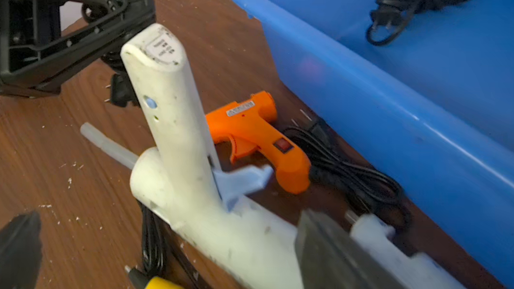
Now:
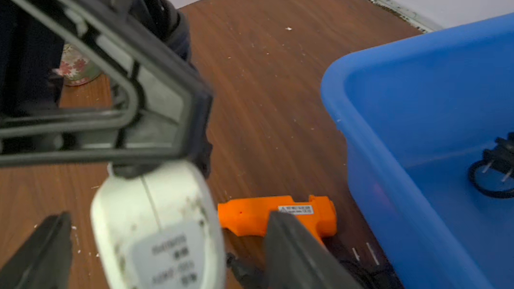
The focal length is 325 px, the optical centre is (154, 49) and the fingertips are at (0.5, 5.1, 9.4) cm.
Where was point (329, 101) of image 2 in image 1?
[243, 1]
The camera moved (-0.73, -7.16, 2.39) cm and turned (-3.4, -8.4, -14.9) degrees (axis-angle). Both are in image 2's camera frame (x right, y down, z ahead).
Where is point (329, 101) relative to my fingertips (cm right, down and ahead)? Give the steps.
Same point in image 1: (243, 1)
Lens distortion: small
With the camera's turn undone = (243, 1) rotated by (3.4, 8.4, 14.9) degrees = (310, 11)
Parallax in y = 11 - 101 = -90 px
Pixels from centre = 11 - 49 = -38 px
Depth = (focal length * move down - pixels from centre * move ahead) / parallax = (325 * (-7.16) - (-38) * 2.39) / (-90) = (-2327 - (-90.82)) / (-90) = -2236.18 / (-90) = 24.8 cm
Right of the camera ~ 13.3 cm
Down from the camera ~ 3.7 cm
From the fingertips = (right, down, depth) - fingertips = (13.3, 3.7, 24.8) - (0.5, 5.1, 9.4) = (12.8, -1.4, 15.4) cm
Between the fingers? no
